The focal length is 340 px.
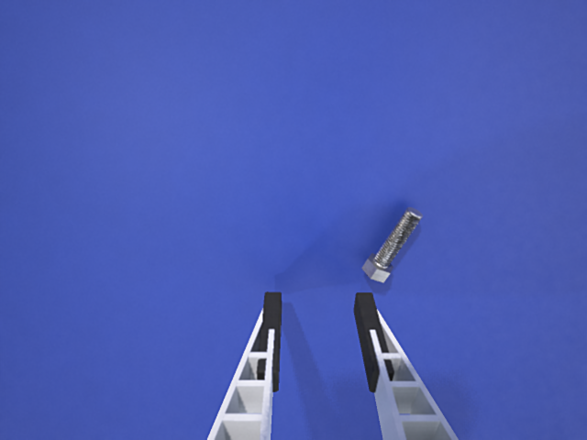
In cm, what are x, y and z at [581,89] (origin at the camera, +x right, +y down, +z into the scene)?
(8.3, -3.8, 9.8)

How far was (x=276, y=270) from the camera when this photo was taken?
13.4 cm

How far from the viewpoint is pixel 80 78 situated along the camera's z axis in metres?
0.096

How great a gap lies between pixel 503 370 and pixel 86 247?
0.197m

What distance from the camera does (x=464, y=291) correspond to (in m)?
0.141

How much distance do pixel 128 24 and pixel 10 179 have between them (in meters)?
0.067

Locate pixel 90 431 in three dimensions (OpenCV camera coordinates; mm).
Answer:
(-118, 123, 199)

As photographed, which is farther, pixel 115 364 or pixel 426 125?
pixel 115 364

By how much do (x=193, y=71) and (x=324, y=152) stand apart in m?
0.044

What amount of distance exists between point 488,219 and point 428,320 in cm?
5.3

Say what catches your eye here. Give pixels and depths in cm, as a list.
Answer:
- bolt [392,247]: 12.0 cm

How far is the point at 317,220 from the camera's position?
4.80 inches

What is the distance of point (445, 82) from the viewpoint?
0.097 metres

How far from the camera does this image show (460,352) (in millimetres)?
162

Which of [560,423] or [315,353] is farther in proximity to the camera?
[560,423]

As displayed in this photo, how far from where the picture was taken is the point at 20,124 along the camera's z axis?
10.3 centimetres

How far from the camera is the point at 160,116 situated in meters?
0.102

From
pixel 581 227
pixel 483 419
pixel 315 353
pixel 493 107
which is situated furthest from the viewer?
pixel 483 419
